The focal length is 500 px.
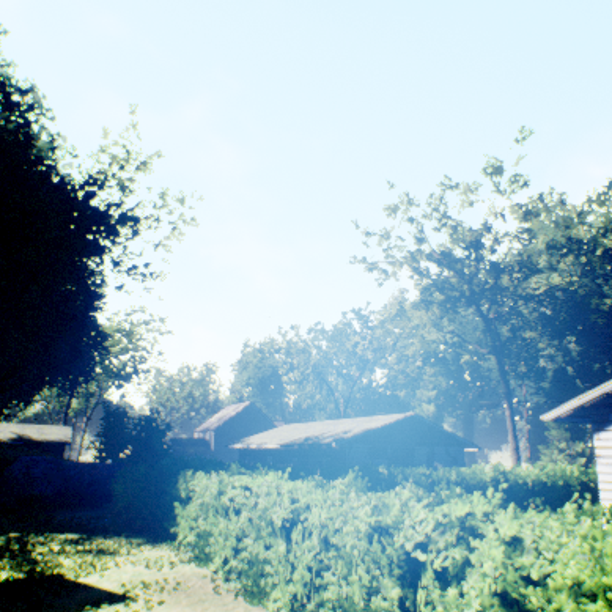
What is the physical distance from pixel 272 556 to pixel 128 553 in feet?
23.6

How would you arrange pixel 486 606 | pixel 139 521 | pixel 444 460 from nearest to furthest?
1. pixel 486 606
2. pixel 139 521
3. pixel 444 460

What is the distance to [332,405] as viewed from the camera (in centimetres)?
6857

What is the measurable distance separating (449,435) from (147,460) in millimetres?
20893

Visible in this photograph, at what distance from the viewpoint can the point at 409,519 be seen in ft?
21.6

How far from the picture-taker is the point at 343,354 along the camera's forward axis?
198ft

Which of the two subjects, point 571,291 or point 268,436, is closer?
point 268,436

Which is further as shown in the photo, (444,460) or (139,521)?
(444,460)

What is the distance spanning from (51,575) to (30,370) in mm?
55106

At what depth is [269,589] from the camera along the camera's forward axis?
388 inches

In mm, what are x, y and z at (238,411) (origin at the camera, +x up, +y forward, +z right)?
(-15773, 74373, -9714)

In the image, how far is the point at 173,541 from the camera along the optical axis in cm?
1571

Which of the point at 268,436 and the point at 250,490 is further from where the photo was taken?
the point at 268,436

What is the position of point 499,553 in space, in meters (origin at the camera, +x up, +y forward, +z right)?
(-2.58, 5.04, 2.02)

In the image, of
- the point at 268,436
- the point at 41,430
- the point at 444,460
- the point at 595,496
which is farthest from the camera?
the point at 41,430

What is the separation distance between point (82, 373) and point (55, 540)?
45.7 metres

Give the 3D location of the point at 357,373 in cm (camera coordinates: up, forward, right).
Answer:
(-925, 6664, 713)

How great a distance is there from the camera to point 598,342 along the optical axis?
61.5m

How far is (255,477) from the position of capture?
1423cm

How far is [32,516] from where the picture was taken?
21596mm

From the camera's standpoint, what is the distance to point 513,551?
519 centimetres

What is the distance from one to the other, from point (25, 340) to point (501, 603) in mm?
55001

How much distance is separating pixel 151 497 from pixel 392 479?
1153 cm
